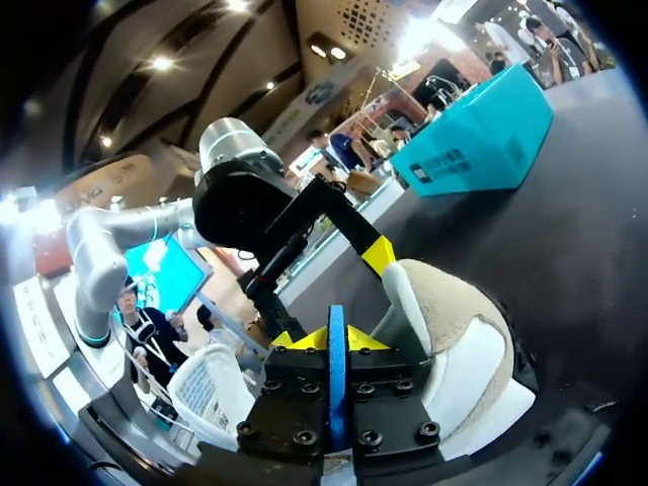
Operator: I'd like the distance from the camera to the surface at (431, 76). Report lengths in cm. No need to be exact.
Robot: It's roughly 417 cm from the lens.
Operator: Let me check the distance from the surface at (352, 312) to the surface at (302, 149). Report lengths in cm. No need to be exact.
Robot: roughly 662 cm
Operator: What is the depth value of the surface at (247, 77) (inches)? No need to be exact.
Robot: Looks like 155 in.
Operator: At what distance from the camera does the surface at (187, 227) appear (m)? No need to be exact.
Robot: It's about 0.53 m away.
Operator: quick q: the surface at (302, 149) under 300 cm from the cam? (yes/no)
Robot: No.
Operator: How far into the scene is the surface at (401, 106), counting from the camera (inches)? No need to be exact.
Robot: It's 202 in away.
